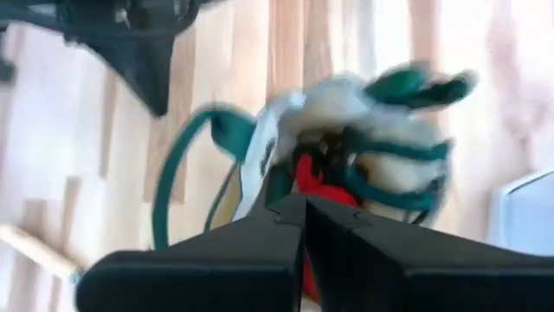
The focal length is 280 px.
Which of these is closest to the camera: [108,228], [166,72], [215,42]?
[166,72]

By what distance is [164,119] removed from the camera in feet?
1.061

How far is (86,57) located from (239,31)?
0.607 ft

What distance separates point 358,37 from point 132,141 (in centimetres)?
29.4

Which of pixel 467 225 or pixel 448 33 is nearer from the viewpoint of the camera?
pixel 467 225

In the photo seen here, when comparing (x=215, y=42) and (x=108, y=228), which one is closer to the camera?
(x=108, y=228)

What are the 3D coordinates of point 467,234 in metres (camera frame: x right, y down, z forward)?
(0.208, 0.084, 0.306)

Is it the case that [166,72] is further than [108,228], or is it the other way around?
[108,228]

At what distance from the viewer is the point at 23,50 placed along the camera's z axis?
335 mm

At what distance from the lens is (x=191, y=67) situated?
33.3cm

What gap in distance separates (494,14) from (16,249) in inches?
24.15

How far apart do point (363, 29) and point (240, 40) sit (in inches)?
5.96

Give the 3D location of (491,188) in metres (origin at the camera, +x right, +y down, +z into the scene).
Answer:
(0.240, 0.034, 0.313)

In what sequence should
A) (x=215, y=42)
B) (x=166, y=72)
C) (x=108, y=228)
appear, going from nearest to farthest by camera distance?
(x=166, y=72) < (x=108, y=228) < (x=215, y=42)

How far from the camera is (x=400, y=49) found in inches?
13.29

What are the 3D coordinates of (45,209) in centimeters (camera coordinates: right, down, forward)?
(-25.6, 5.7, 30.7)

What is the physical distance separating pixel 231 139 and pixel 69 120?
0.795 ft

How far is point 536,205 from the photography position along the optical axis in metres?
0.254

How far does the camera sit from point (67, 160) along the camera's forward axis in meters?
0.315

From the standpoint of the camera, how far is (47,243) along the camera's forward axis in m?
0.302

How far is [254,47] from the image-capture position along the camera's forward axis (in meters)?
0.337

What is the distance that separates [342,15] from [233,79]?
15.6cm

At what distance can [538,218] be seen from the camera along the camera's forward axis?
0.249 metres
